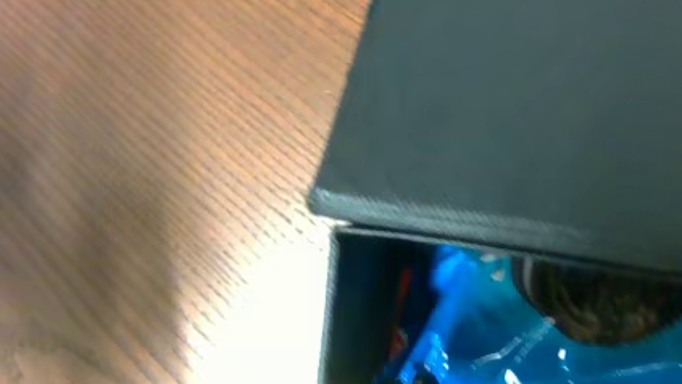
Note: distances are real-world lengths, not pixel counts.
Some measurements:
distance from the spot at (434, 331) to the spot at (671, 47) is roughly 3 inches
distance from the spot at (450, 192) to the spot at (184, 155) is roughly 6 inches
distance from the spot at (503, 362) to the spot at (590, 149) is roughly 2 inches
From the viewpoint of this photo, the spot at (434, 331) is 4 inches away.
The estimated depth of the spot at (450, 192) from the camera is 4 inches.
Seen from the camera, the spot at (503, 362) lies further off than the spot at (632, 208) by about 1 inch.
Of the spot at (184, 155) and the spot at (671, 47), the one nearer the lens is the spot at (671, 47).
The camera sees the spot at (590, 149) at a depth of 4 inches.
